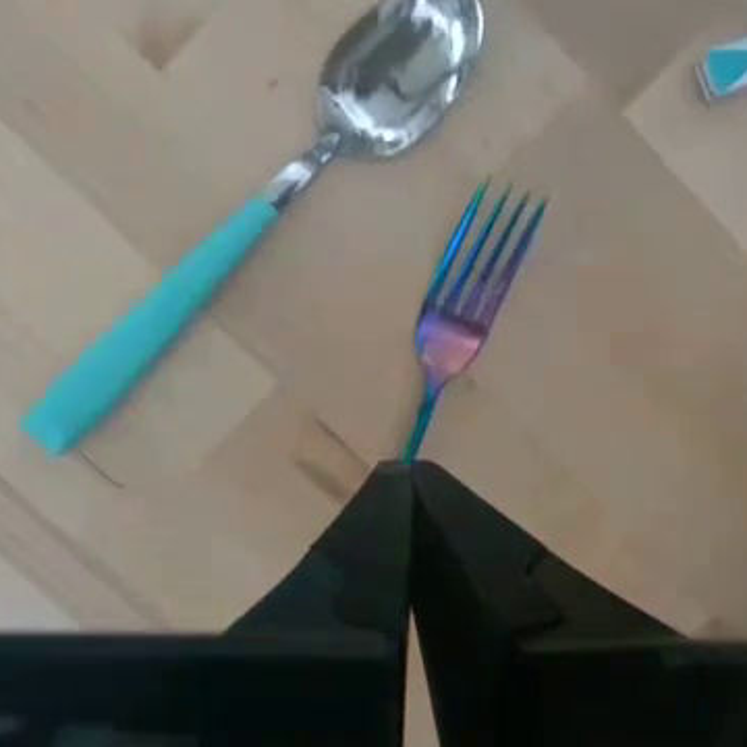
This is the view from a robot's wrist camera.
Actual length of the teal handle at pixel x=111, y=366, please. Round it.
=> About 11 cm.
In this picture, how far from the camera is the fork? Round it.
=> That's 23 cm.
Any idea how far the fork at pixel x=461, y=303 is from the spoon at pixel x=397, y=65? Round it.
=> It comes to 8 cm.
